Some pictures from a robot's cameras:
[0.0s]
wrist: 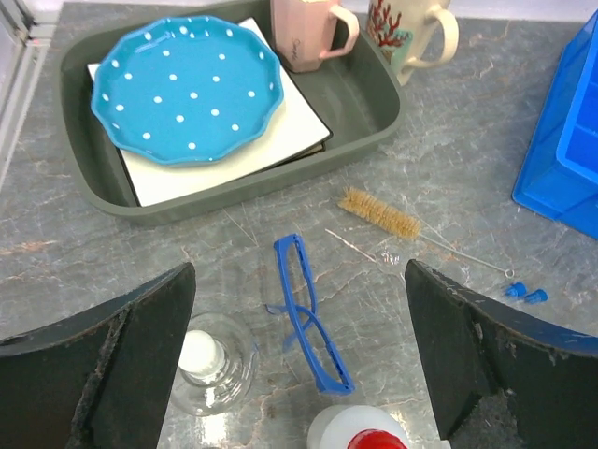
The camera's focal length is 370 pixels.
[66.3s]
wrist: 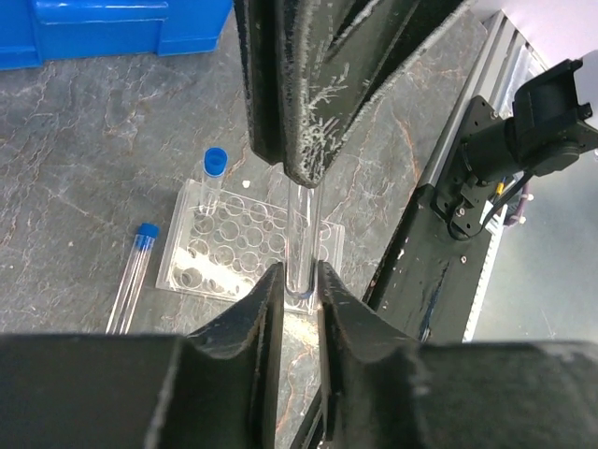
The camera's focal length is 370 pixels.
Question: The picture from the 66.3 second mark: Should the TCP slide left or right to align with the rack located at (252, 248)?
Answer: left

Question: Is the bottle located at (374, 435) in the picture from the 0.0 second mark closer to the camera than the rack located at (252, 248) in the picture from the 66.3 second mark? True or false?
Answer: true

